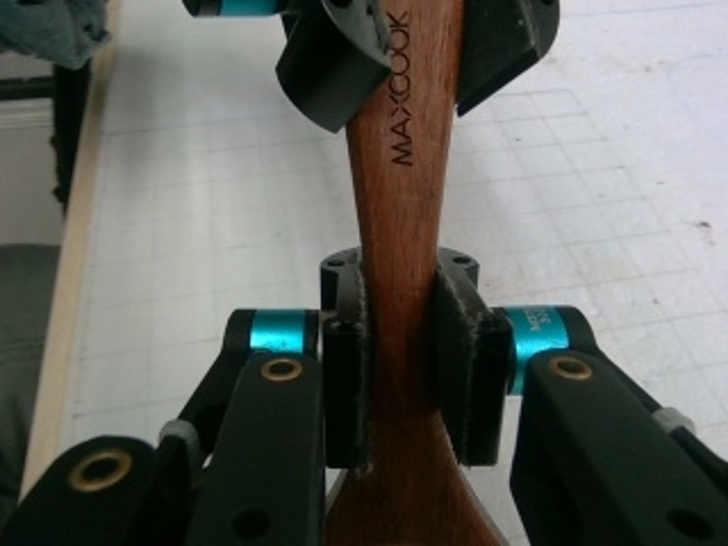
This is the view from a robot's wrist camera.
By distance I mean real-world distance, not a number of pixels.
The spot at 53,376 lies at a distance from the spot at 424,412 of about 152mm.
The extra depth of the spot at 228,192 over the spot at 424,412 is 128mm.
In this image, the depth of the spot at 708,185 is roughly 233mm.
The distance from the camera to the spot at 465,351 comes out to 73mm.
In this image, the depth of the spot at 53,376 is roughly 175mm.
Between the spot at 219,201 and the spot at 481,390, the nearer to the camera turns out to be the spot at 481,390.
